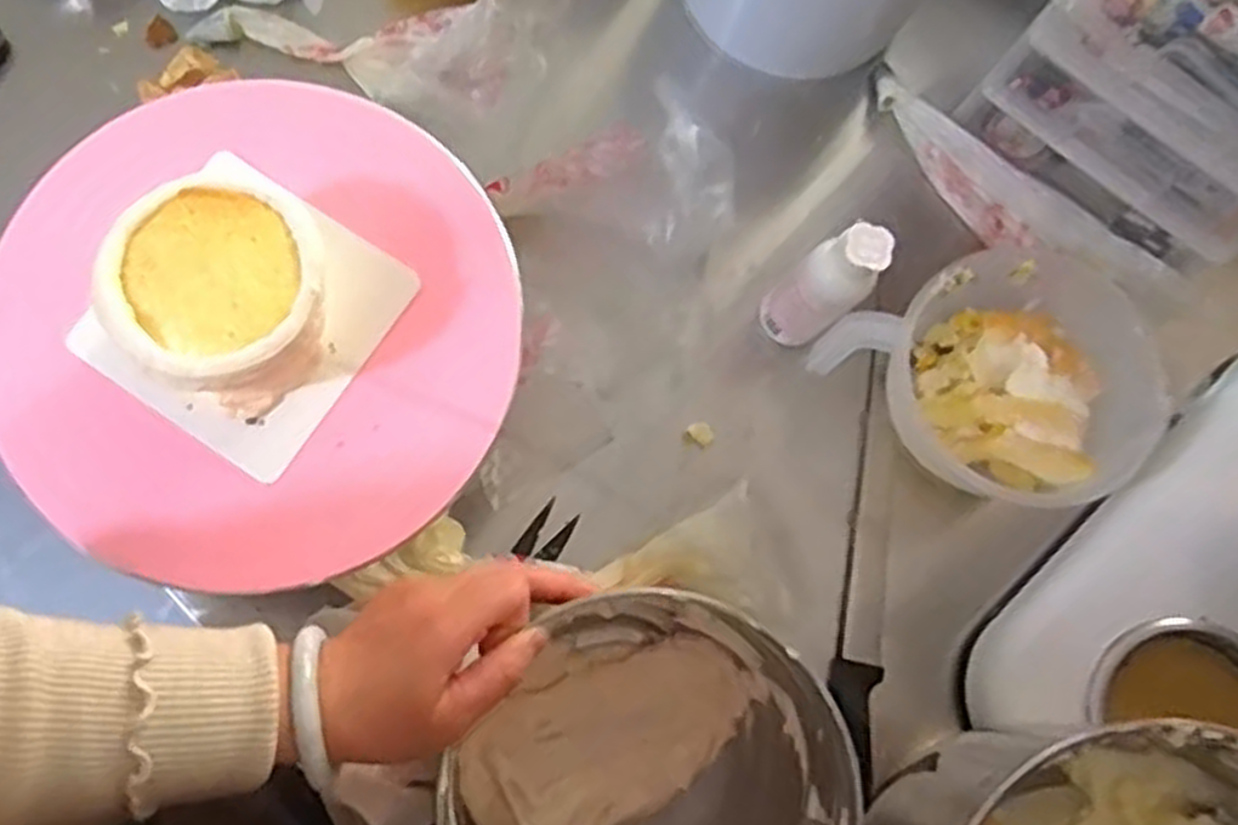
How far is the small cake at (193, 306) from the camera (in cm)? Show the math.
Opposite edges: (234, 163), (234, 415)
Physical span: about 12.7 cm
Span in the image = 415 - 163 = 252 px
Focal length: about 960 px
Distance from the camera = focal length * physical span / span in the image = 960 * 12.7 / 252 = 48.4 cm
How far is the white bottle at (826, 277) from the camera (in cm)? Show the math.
Opposite edges: (770, 340), (886, 228)
Physical span: about 10.1 cm
Span in the image = sqrt((886 - 770)^2 + (340 - 228)^2) = 161 px
Distance from the camera = focal length * physical span / span in the image = 960 * 10.1 / 161 = 60.2 cm
